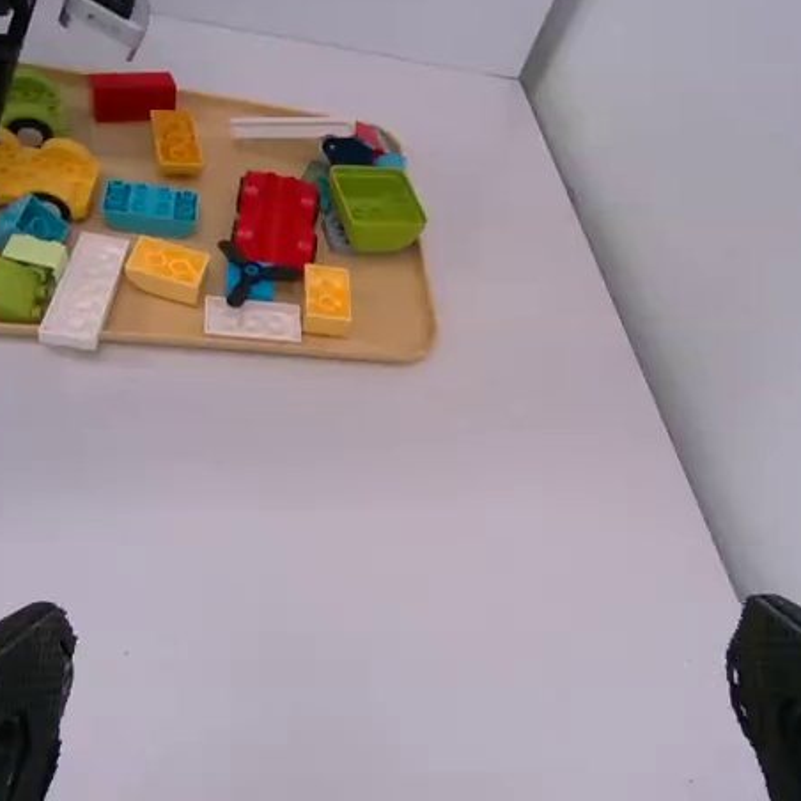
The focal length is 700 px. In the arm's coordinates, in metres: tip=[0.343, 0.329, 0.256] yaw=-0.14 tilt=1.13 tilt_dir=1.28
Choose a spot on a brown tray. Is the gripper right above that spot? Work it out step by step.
Brown tray: at (394, 318)
Spot straight below the gripper: below the picture
Error right in the picture ≈ 0.080 m
Error up in the picture ≈ 0.329 m
Picture right, in the arm's axes = (cos(yaw), sin(yaw)) = (cos(-0.14), sin(-0.14)) = (0.990, -0.140)
Picture up, in the arm's axes = (-sin(yaw), cos(yaw)) = (0.140, 0.990)
Move = error right · picture right + error up · picture up = 0.080 · (0.990, -0.140) + 0.329 · (0.140, 0.990) = (0.125, 0.315) m
Goal = tip + move = (0.343, 0.329) + (0.125, 0.315) = (0.468, 0.644) m
Distance to move = √(0.125² + 0.315²) = 0.339 m
Lined up (within 0.02 m)? 0.339 ≥ 0.02, so no
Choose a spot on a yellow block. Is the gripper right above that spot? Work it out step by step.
Yellow block: at (326, 312)
Spot straight below the gripper: below the picture
Error right in the picture ≈ 0.026 m
Error up in the picture ≈ 0.302 m
Picture right, in the arm's axes = (cos(yaw), sin(yaw)) = (cos(-0.14), sin(-0.14)) = (0.990, -0.140)
Picture up, in the arm's axes = (-sin(yaw), cos(yaw)) = (0.140, 0.990)
Move = error right · picture right + error up · picture up = 0.026 · (0.990, -0.140) + 0.302 · (0.140, 0.990) = (0.068, 0.295) m
Goal = tip + move = (0.343, 0.329) + (0.068, 0.295) = (0.411, 0.624) m
Distance to move = √(0.068² + 0.295²) = 0.303 m
Lined up (within 0.02 m)? 0.303 ≥ 0.02, so no
